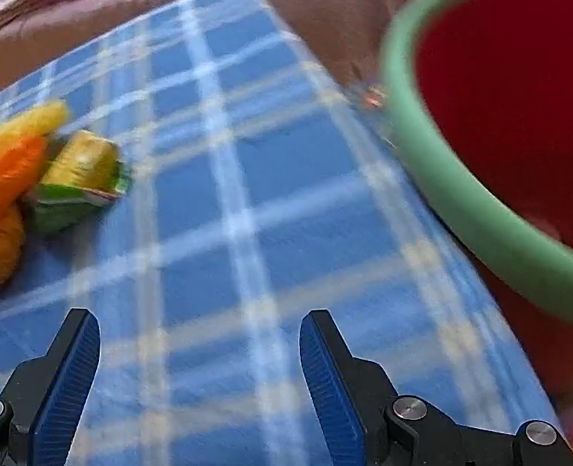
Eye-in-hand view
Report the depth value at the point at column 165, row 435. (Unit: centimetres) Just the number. 15.6
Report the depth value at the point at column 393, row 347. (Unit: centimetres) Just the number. 15.8
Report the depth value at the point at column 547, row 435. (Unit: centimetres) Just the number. 7.4
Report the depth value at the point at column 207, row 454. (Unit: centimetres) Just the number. 14.8
